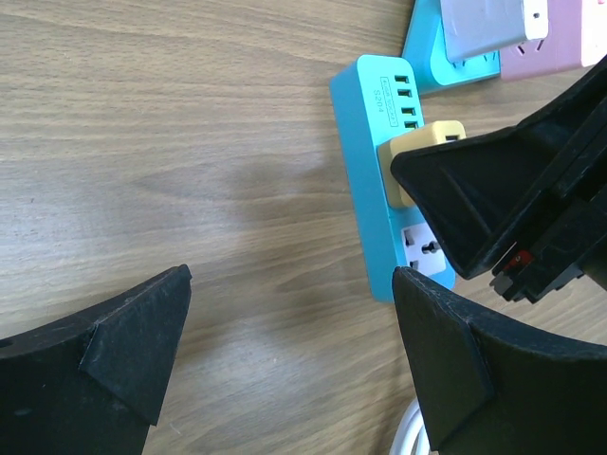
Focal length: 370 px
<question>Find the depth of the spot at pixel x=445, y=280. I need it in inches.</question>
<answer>Approximately 9 in.</answer>
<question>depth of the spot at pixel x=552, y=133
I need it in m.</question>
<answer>I'd say 0.13 m.</answer>
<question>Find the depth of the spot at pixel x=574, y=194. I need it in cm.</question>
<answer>About 13 cm from the camera.</answer>
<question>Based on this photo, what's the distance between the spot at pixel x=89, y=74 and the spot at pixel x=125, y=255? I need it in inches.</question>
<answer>I'd say 4 in.</answer>
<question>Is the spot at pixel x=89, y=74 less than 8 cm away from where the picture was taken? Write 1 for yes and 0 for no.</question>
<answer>0</answer>
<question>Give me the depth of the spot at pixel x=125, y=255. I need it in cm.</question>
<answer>18 cm.</answer>
